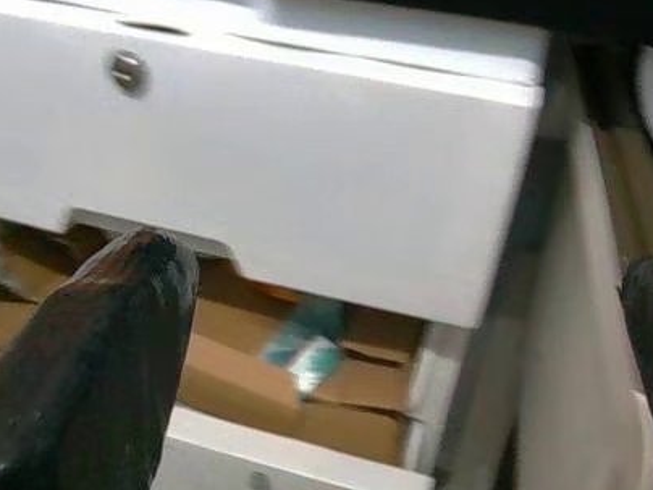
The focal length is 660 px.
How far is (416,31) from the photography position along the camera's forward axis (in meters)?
0.307

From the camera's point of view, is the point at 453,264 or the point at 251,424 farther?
the point at 251,424

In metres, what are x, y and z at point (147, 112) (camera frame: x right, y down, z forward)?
(-0.094, -0.070, 0.352)

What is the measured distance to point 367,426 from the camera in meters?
0.469

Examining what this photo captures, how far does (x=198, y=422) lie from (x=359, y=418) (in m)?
0.116

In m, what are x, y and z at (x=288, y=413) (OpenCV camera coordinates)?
(-0.027, 0.120, 0.471)

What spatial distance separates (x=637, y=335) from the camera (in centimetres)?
9.6

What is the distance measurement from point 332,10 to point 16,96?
0.183m

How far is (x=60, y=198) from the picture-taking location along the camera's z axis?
40.3 centimetres

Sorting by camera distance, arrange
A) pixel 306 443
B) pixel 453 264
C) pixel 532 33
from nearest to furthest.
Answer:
pixel 532 33 → pixel 453 264 → pixel 306 443

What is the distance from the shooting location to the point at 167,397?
88 millimetres

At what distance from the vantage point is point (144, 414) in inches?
3.09

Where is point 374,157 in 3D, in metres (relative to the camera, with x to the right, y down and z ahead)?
(0.024, -0.044, 0.335)

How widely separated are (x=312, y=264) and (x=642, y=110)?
20.8 cm

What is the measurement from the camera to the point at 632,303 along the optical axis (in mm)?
96

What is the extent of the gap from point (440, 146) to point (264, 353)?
231 millimetres

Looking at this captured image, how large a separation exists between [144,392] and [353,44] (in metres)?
0.264

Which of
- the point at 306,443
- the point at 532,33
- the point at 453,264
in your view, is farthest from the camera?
the point at 306,443

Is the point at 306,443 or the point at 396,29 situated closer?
the point at 396,29

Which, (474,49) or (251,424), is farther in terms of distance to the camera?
(251,424)

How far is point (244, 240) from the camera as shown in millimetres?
389

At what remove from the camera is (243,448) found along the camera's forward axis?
46.5cm

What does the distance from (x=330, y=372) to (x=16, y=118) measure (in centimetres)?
26.2
